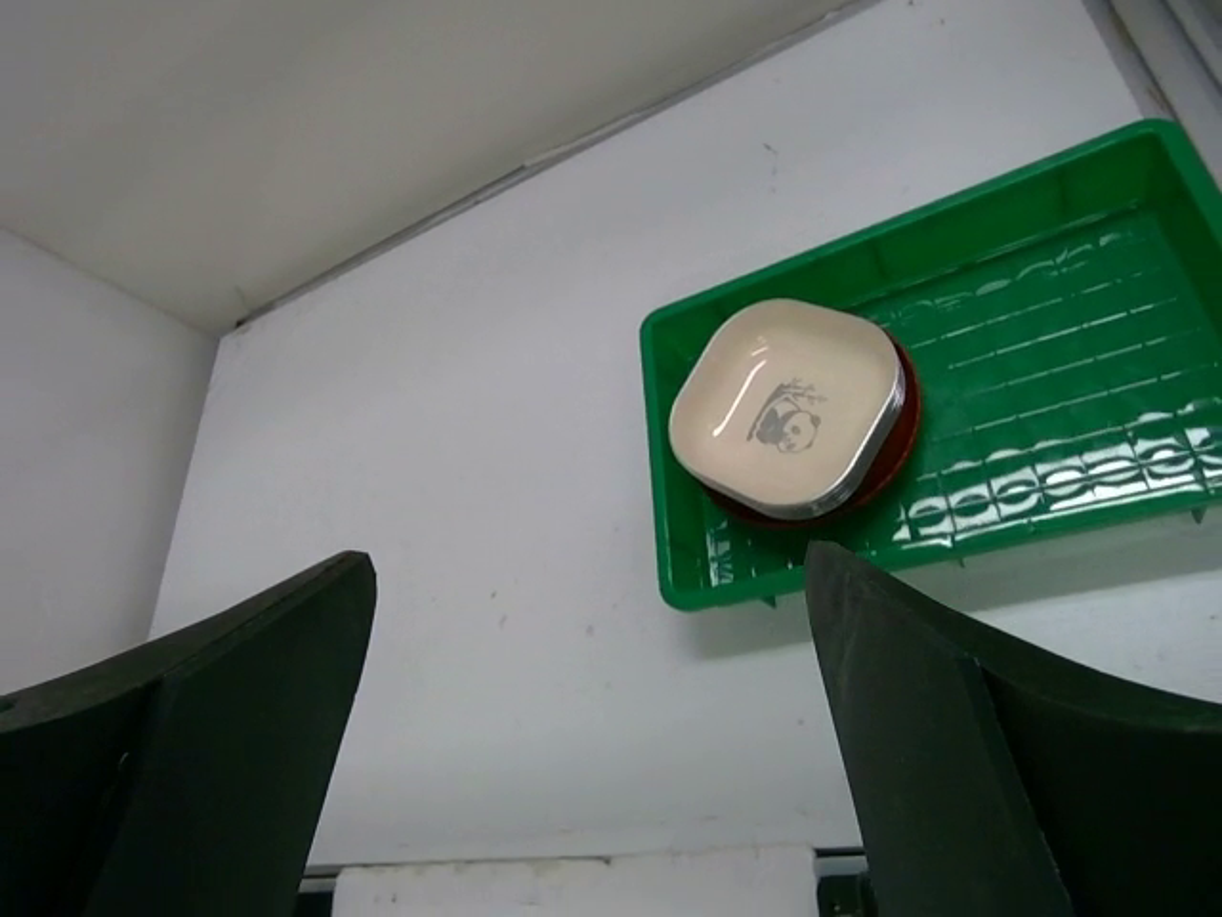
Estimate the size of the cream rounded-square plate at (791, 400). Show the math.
Physical size ≈ 14.7 cm
Edges: (736, 499), (840, 312)
Size in the image = √((840 - 736)² + (499 - 312)²) = 214 px
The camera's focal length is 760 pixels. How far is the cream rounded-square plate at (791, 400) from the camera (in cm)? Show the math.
Depth = focal length × physical size / size in the image = 760 × 14.7 / 214 = 52.2 cm
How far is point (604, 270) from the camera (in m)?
0.742
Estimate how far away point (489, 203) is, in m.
0.882
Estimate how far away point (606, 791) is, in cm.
53.8
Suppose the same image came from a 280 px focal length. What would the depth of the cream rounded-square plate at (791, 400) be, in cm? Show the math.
Depth = focal length × physical size / size in the image = 280 × 14.7 / 214 = 19.2 cm
